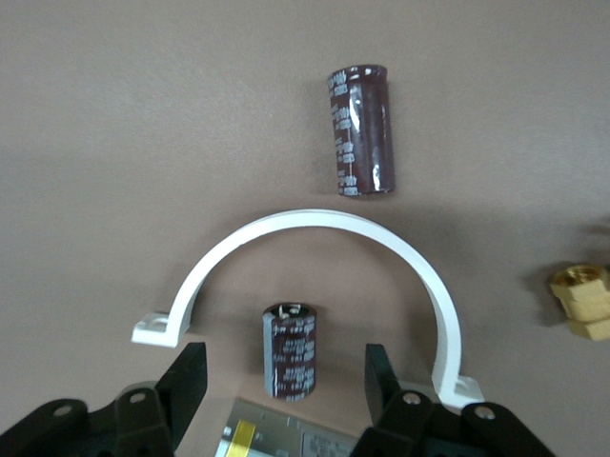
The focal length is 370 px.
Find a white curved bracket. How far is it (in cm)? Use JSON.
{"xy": [159, 328], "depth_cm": 20.4}
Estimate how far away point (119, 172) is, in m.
0.210
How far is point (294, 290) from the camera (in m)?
0.219
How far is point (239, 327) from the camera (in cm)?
22.3
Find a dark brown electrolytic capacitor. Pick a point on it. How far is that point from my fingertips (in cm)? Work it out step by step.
Where the fingertips would meet: at (284, 372), depth ≈ 16.4 cm
Dark brown electrolytic capacitor: at (356, 88), depth ≈ 17.6 cm
Ahead = object depth - fingertip depth = 17.6 - 16.4 = 1.2 cm
Right of the fingertips ≈ 3.4 cm
Down from the fingertips ≈ -13.1 cm
Total distance = sqrt(ahead^2 + right^2 + down^2) = sqrt(1.2^2 + 3.4^2 + (-13.1)^2) = 13.6 cm
